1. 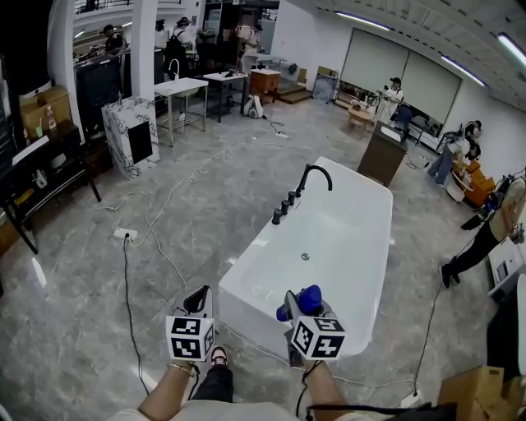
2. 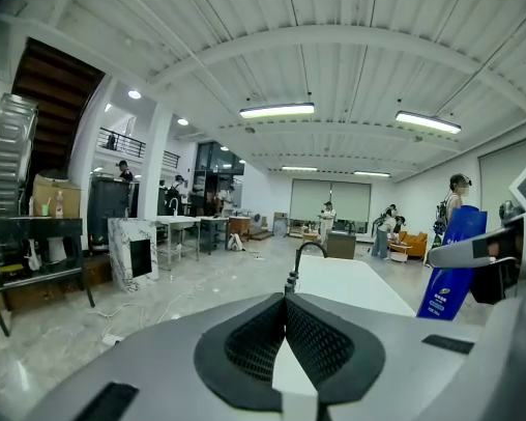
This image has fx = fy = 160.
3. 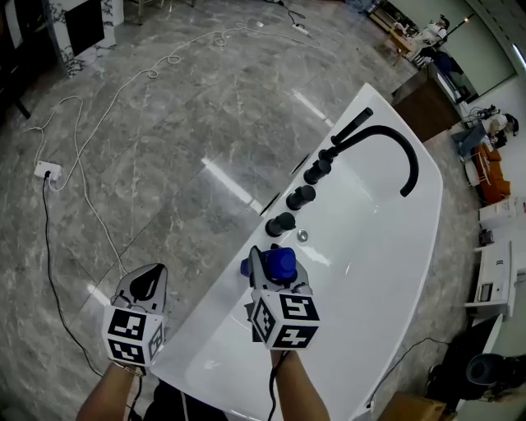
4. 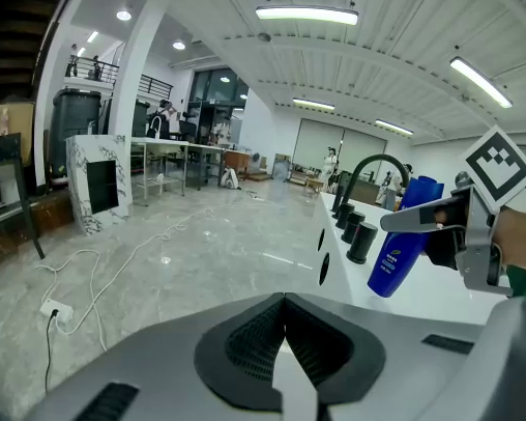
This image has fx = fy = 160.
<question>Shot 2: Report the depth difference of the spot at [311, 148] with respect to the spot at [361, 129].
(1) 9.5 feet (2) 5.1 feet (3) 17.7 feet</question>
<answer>(2)</answer>
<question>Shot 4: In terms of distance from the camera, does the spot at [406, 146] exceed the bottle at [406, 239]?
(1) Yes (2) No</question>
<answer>(1)</answer>
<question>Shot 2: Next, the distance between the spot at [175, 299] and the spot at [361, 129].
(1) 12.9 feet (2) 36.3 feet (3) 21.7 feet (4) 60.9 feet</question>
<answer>(1)</answer>
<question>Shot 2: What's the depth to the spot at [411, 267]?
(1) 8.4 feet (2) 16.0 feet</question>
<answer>(1)</answer>
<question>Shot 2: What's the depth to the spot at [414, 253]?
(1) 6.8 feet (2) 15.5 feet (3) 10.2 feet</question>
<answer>(3)</answer>
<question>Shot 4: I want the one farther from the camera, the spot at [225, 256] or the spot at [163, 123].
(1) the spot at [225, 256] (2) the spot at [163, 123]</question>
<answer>(2)</answer>
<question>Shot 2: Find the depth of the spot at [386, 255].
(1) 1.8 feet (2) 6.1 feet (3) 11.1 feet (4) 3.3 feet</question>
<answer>(3)</answer>
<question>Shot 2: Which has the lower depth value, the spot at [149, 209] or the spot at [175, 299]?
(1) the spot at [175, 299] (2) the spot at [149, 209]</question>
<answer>(1)</answer>
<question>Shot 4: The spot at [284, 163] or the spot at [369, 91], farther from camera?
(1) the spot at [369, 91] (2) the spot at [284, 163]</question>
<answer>(2)</answer>
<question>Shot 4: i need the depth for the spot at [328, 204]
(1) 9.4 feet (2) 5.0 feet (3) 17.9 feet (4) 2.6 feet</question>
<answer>(4)</answer>
